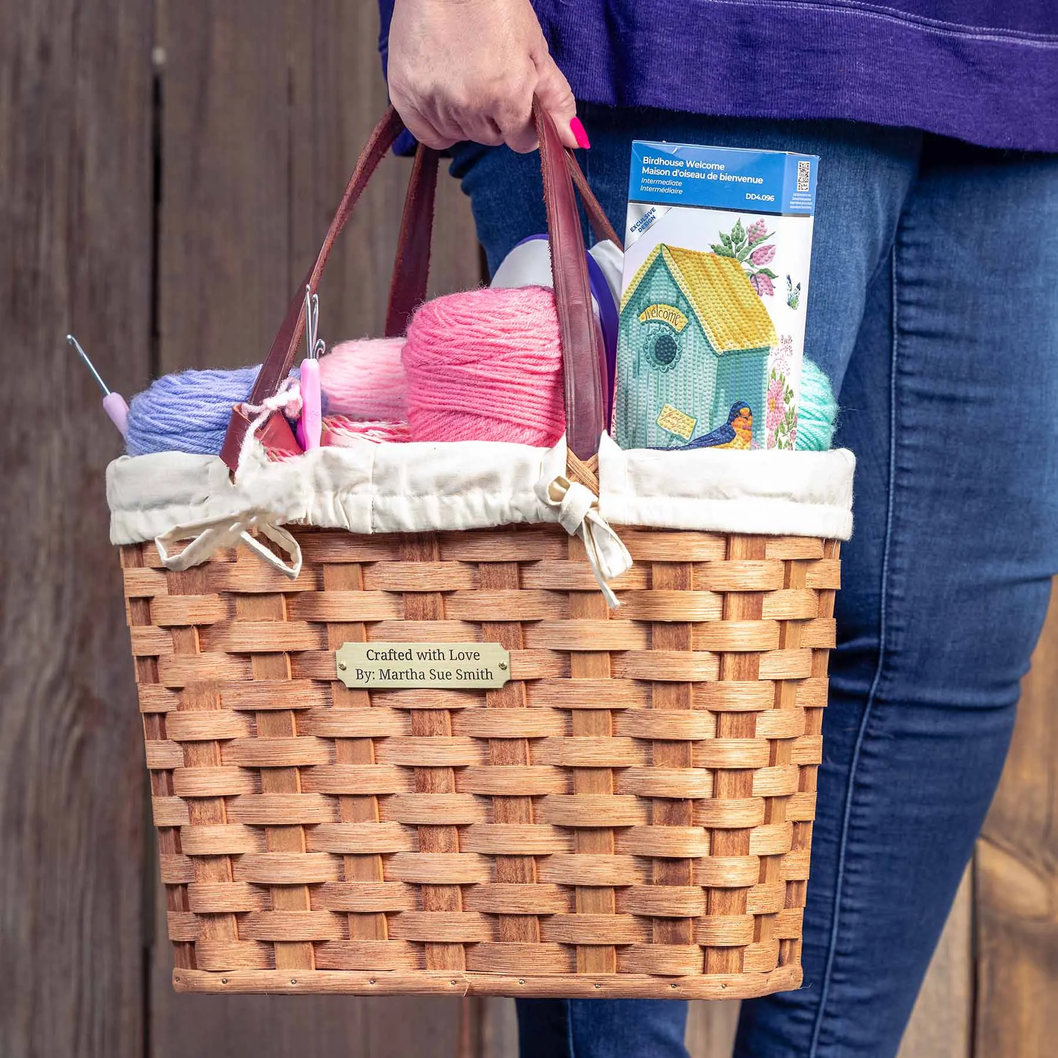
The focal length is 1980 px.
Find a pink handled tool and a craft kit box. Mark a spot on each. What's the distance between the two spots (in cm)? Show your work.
Pink handled tool: at (310, 378), depth ≈ 96.0 cm
Craft kit box: at (713, 296), depth ≈ 92.8 cm
Offset in the image plane ≈ 19.6 cm
Depth offset = 96.0 - 92.8 = 3.2 cm
Distance = √(offset in the image plane² + depth offset²) = √(19.6² + 3.2²) = 19.9 cm
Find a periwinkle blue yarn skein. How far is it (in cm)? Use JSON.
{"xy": [186, 412], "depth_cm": 97.7}
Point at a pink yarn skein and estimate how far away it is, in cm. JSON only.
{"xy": [486, 367], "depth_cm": 93.6}
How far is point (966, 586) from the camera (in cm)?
108.5
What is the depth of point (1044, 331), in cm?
106.7
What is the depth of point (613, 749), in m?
0.948
